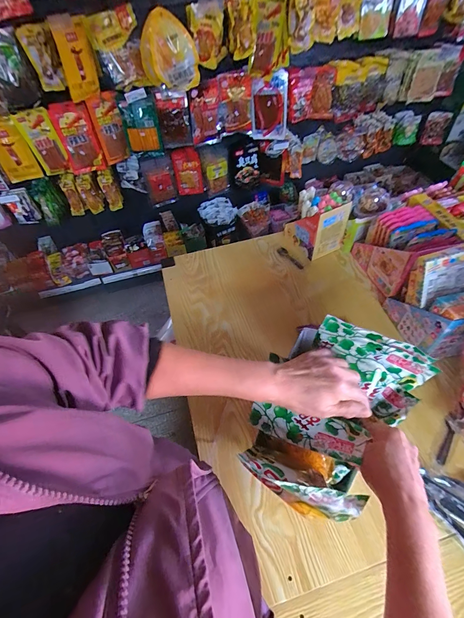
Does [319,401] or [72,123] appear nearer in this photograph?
[319,401]

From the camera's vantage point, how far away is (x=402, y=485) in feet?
1.026

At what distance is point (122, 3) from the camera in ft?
3.654

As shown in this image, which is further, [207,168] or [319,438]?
[207,168]

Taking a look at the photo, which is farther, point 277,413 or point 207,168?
point 207,168

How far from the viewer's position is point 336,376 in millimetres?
378

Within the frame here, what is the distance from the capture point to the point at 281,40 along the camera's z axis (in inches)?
52.73

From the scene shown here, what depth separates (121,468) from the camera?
0.203 meters

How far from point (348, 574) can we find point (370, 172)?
2368 millimetres

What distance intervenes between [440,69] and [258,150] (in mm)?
1086

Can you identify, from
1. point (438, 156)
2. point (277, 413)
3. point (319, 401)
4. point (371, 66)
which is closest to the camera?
point (319, 401)

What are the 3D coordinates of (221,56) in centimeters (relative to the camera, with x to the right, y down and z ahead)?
(-4.7, -114.9, 135.6)

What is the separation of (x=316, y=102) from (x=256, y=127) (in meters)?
0.350

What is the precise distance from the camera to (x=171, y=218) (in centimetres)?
188.9

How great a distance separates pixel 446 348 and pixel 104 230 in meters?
1.854

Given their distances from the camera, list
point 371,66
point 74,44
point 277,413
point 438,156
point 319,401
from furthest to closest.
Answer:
1. point 438,156
2. point 371,66
3. point 74,44
4. point 277,413
5. point 319,401

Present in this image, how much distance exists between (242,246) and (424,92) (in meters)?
1.708

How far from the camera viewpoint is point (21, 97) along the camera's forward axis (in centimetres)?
132.4

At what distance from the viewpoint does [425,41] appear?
5.100 feet

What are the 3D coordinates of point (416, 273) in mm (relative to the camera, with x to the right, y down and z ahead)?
(376, -73, 609)

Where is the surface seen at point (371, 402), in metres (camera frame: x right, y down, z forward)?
(0.204, 0.137, 0.436)

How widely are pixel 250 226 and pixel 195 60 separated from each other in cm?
89.1

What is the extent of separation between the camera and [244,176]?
1775 mm
